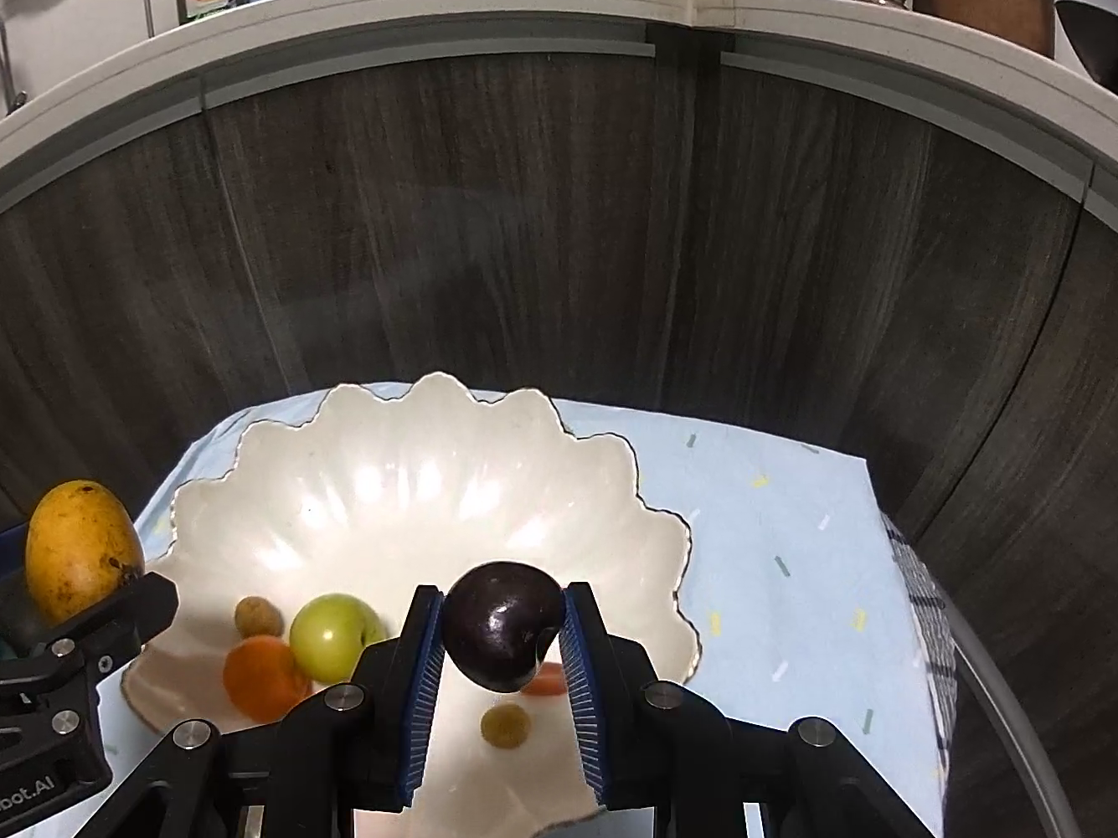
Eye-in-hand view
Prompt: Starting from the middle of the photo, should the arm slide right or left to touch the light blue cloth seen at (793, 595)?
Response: right

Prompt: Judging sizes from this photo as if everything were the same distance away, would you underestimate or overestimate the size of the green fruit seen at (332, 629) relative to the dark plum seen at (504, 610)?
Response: underestimate

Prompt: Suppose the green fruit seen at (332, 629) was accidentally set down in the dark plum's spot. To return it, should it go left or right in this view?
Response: left

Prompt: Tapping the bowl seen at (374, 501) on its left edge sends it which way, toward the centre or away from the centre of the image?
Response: toward the centre

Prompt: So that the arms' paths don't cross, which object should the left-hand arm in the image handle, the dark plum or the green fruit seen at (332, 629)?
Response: the green fruit

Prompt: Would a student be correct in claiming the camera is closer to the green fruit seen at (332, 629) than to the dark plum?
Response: no

